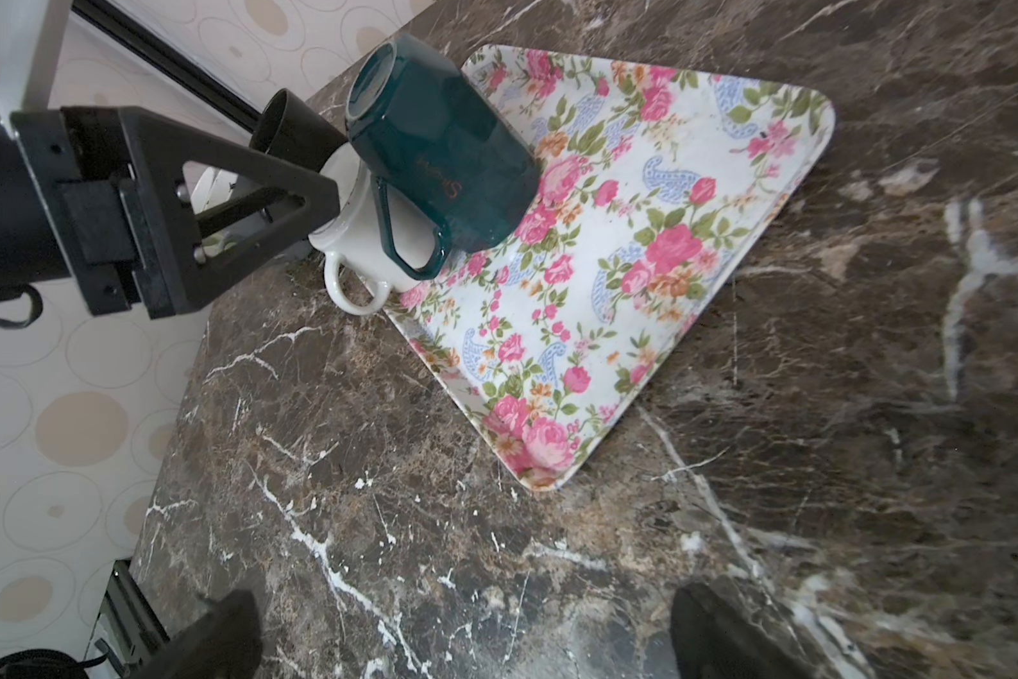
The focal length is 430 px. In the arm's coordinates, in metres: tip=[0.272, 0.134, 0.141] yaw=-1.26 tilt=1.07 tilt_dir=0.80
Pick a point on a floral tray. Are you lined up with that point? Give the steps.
Floral tray: at (543, 328)
Spot straight below the gripper: (661, 587)
Error right in the picture ≈ -0.043 m
Error up in the picture ≈ 0.131 m
Picture right, in the arm's axes = (cos(yaw), sin(yaw)) = (cos(-1.26), sin(-1.26)) = (0.306, -0.952)
Picture up, in the arm's axes = (-sin(yaw), cos(yaw)) = (0.952, 0.306)
Move = error right · picture right + error up · picture up = -0.043 · (0.306, -0.952) + 0.131 · (0.952, 0.306) = (0.112, 0.081) m
Target = tip + move = (0.272, 0.134) + (0.112, 0.081) = (0.384, 0.215) m
Length of the move = √(0.112² + 0.081²) = 0.138 m
Lined up (within 0.02 m)? 0.138 ≥ 0.02, so no
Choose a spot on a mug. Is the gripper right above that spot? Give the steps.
Mug: at (432, 138)
Spot straight below the gripper: (661, 587)
Error right in the picture ≈ -0.056 m
Error up in the picture ≈ 0.213 m
Picture right, in the arm's axes = (cos(yaw), sin(yaw)) = (cos(-1.26), sin(-1.26)) = (0.306, -0.952)
Picture up, in the arm's axes = (-sin(yaw), cos(yaw)) = (0.952, 0.306)
Move = error right · picture right + error up · picture up = -0.056 · (0.306, -0.952) + 0.213 · (0.952, 0.306) = (0.186, 0.118) m
Target = tip + move = (0.272, 0.134) + (0.186, 0.118) = (0.458, 0.252) m
Length of the move = √(0.186² + 0.118²) = 0.220 m
Lined up (within 0.02 m)? 0.220 ≥ 0.02, so no
